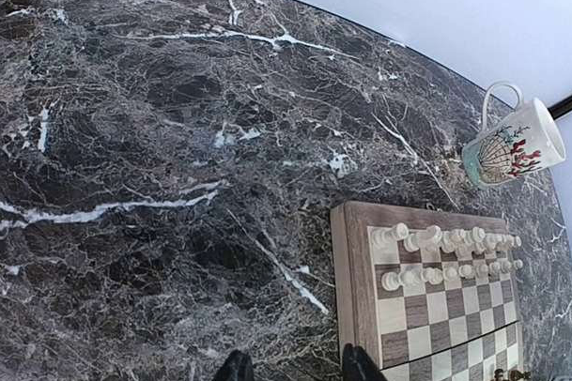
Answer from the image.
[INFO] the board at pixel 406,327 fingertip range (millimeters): 194
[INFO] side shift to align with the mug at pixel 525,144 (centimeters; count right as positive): +28.9
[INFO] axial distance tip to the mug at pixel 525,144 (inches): 10.3
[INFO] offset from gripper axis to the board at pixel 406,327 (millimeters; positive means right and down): (+96, +120)
